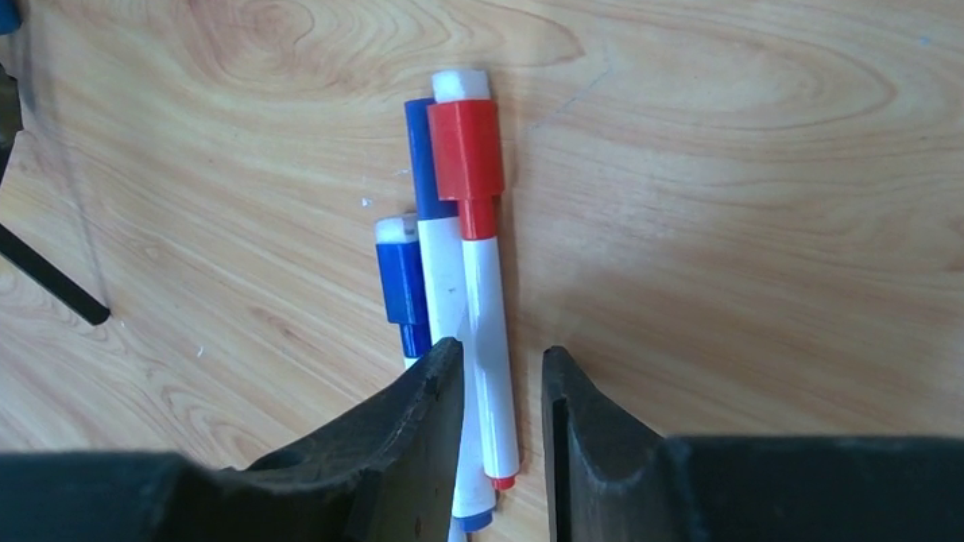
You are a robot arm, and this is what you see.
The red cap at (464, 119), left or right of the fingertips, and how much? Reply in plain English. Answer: The off-center distance of the red cap at (464, 119) from the gripper centerline is 0.3 inches left.
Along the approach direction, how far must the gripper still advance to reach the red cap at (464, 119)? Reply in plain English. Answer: Along where the gripper points, the separation between its tips and the red cap at (464, 119) is 1.3 inches.
